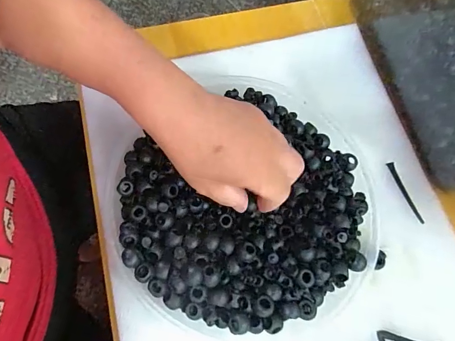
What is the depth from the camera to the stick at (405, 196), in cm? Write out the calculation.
Edges: (388, 162), (421, 224)
Actual size parallel to the image plane ≈ 6.9 cm
Apparent size = √((421 − 388)² + (224 − 162)²) = 70 px
Focal length ≈ 360 px
Depth = focal length × actual size / apparent size = 360 × 6.9 / 70 = 35.5 cm
